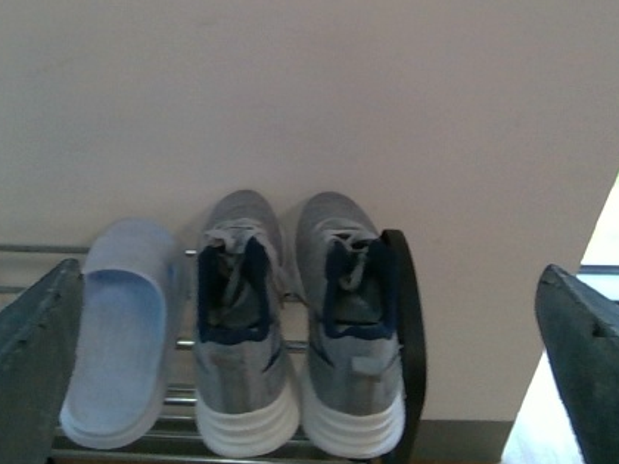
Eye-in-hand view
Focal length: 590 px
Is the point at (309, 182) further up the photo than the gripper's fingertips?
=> yes
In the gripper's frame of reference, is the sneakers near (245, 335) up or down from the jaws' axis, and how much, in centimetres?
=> 27.3 cm down
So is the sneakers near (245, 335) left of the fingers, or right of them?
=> left
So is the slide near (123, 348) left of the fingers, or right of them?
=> left
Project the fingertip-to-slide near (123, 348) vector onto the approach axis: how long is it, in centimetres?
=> ~26.7 cm
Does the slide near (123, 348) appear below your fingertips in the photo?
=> yes
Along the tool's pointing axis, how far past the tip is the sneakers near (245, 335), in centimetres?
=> ~23.6 cm
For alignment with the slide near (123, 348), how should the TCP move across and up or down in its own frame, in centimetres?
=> 12.7 cm left, 32.4 cm down
